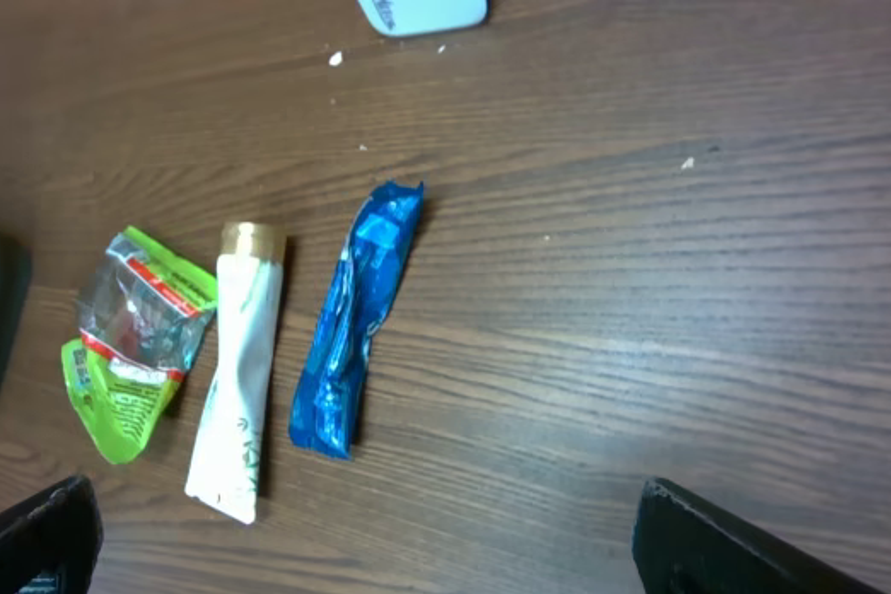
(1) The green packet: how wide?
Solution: About 9.8 cm
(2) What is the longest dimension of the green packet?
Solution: About 15.6 cm
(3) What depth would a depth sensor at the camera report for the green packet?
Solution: About 45.4 cm
